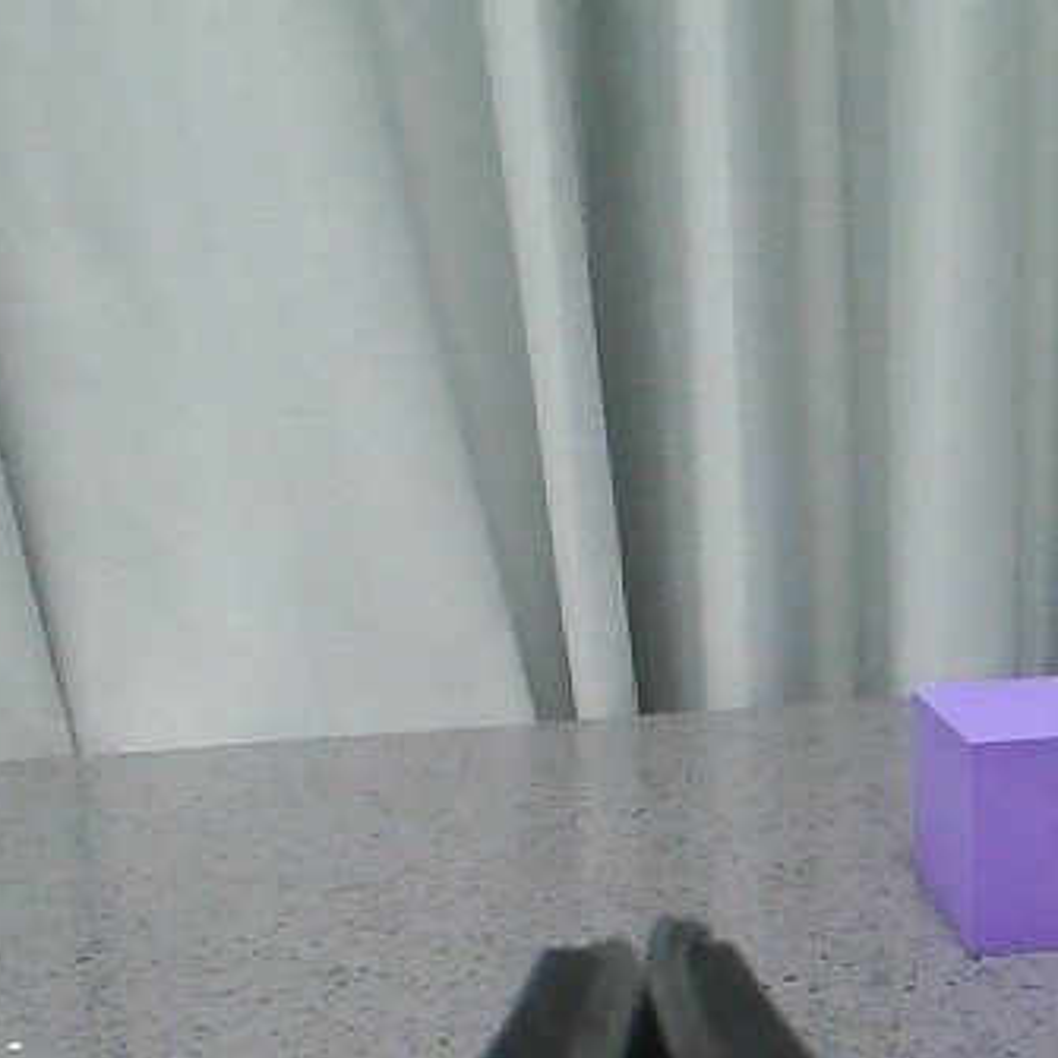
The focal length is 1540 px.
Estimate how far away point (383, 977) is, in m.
0.43
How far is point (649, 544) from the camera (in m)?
0.69
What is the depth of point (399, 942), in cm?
44.8
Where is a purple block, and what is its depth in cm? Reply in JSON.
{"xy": [1056, 787], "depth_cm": 40.3}
